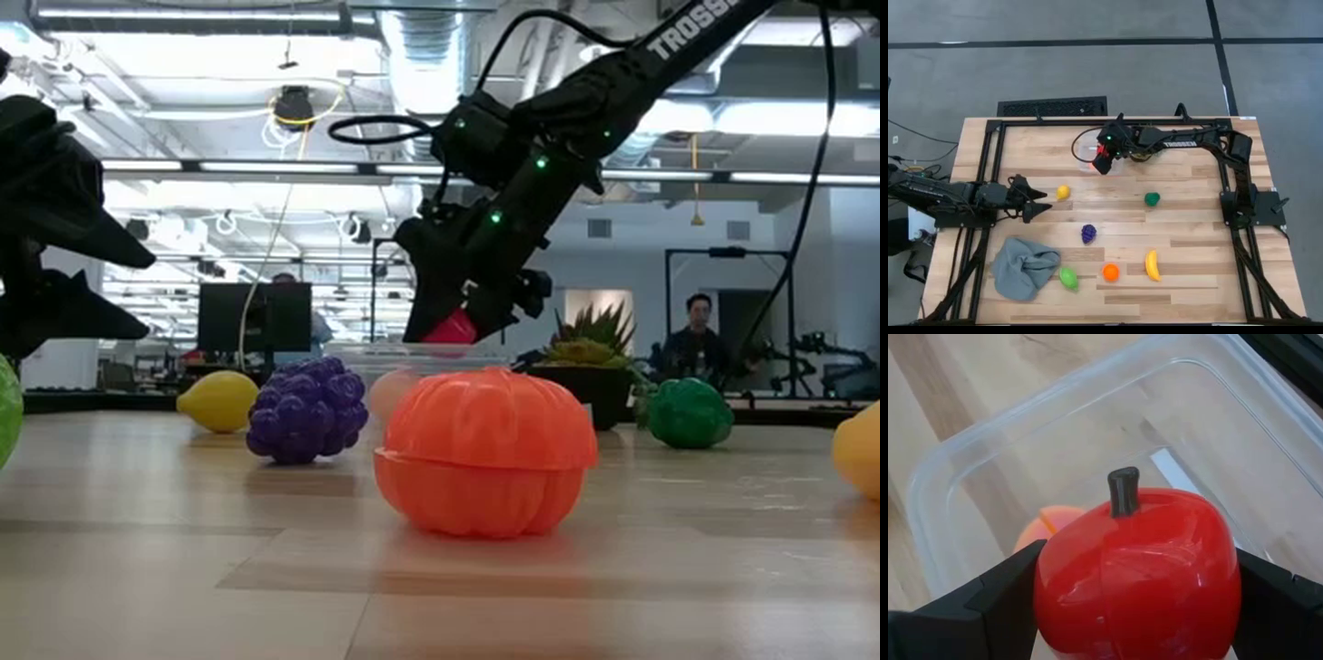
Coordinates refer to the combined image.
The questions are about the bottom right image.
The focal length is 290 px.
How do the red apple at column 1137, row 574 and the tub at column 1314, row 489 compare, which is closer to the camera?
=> red apple
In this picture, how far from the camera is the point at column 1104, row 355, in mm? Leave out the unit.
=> 227
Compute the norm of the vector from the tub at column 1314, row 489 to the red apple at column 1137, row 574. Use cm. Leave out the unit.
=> 17.0
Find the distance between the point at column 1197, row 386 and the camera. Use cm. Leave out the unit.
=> 21.1
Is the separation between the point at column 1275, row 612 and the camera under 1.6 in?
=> No
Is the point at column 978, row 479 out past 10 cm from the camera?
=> Yes
